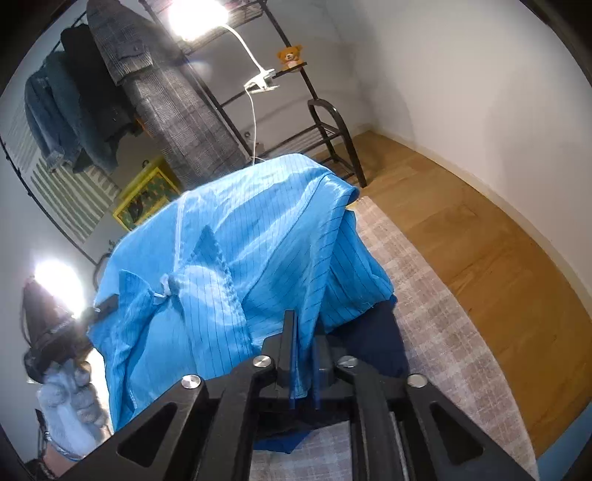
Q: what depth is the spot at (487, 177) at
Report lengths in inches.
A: 22.1
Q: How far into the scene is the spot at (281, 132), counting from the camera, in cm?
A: 115.6
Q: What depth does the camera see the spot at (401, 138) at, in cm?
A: 99.6
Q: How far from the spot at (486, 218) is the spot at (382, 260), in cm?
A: 60.1
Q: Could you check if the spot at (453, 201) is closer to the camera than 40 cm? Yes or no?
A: No
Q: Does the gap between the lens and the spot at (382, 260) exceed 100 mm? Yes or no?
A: Yes
